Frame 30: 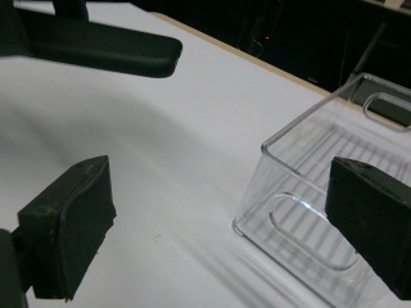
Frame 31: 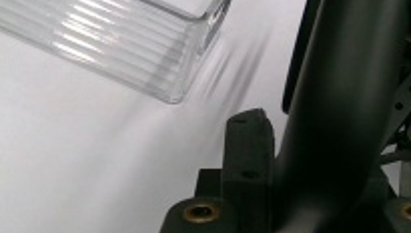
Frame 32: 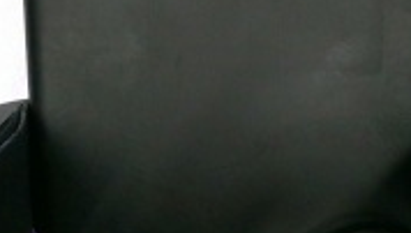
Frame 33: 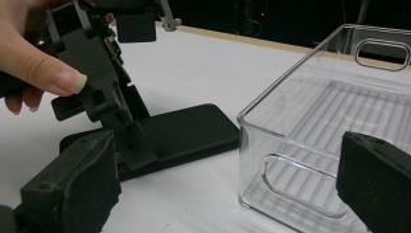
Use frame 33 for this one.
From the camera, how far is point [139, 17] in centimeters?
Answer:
It's 21.3 cm away.
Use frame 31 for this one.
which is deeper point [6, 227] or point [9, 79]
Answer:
Point [9, 79].
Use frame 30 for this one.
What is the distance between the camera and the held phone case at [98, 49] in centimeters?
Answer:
Close to 15.8 cm.
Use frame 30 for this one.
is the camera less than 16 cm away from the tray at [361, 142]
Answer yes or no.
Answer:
no
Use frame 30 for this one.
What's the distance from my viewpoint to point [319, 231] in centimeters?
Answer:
21.9 cm from the camera.
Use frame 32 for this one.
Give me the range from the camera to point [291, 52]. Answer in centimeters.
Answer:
About 8.0 cm from the camera.
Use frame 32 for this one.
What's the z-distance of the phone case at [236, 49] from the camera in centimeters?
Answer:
That's 7.9 cm.
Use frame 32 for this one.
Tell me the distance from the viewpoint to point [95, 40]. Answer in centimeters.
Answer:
8.0 cm.
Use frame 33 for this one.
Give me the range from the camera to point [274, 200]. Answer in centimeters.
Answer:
Roughly 19.7 cm from the viewpoint.
